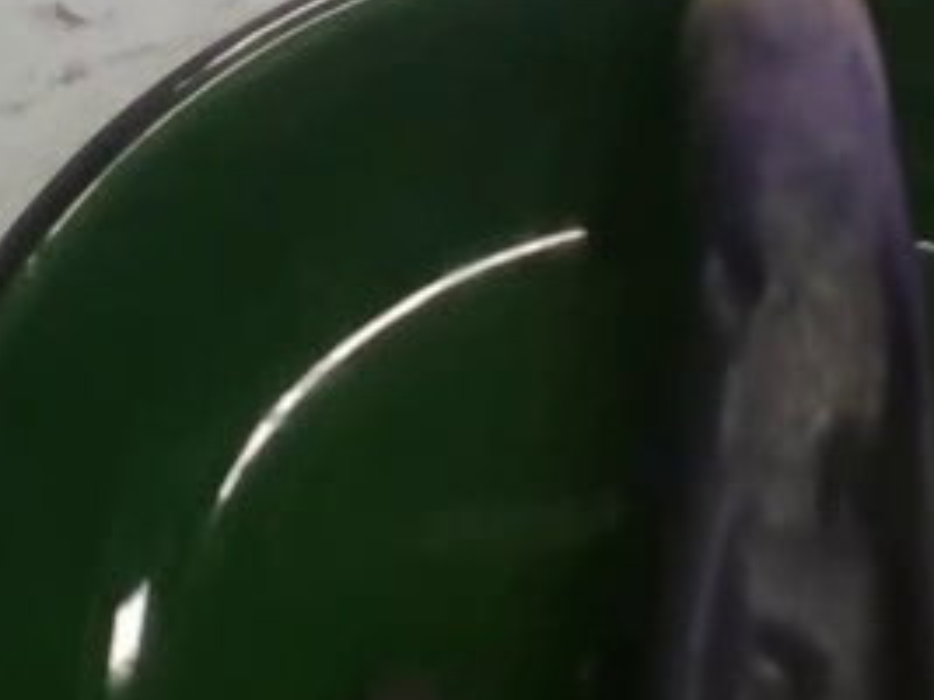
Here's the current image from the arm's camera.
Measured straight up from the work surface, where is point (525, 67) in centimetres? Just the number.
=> 2.0
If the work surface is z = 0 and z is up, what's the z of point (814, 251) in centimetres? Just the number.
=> 4.2
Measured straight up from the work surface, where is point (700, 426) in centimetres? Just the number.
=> 3.8
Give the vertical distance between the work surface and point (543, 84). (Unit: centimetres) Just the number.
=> 1.8
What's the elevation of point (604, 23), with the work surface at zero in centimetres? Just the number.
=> 2.4
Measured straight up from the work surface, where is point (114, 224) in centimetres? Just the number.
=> 2.8
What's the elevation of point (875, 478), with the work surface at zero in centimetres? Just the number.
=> 4.0
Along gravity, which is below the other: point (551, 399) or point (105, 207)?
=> point (551, 399)
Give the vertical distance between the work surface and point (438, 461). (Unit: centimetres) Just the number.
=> 0.0
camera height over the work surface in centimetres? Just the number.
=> 23.8
